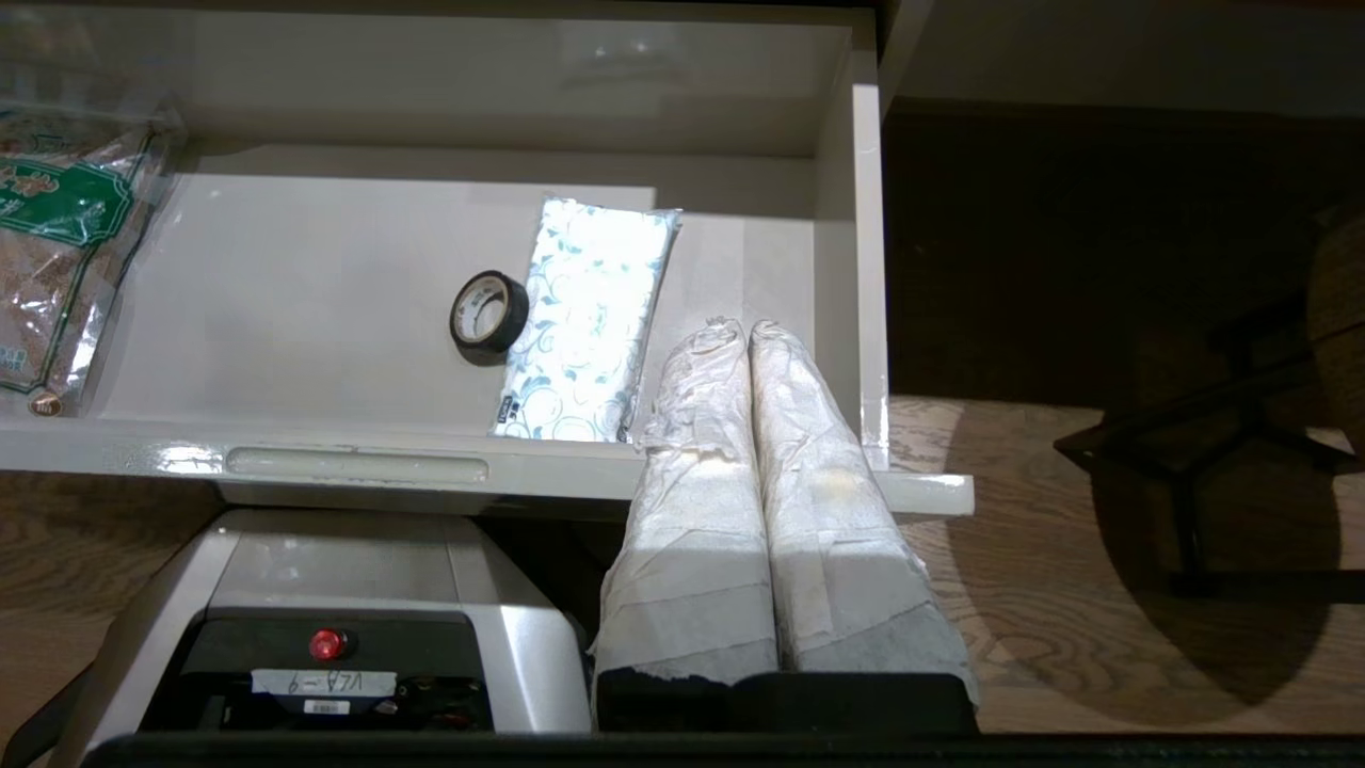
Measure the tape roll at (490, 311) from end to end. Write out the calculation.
Actual span: about 7.1 cm
Opposite edges: (464, 356), (511, 277)
Span in the image = sqrt((511 - 464)^2 + (356 - 277)^2) = 92 px
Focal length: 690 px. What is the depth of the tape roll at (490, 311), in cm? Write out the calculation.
Distance = focal length * actual span / span in the image = 690 * 7.1 / 92 = 53.2 cm
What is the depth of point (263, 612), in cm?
62.1
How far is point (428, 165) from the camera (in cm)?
57.1
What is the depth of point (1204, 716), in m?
0.83
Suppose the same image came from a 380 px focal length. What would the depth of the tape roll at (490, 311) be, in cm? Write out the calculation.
Distance = focal length * actual span / span in the image = 380 * 7.1 / 92 = 29.3 cm
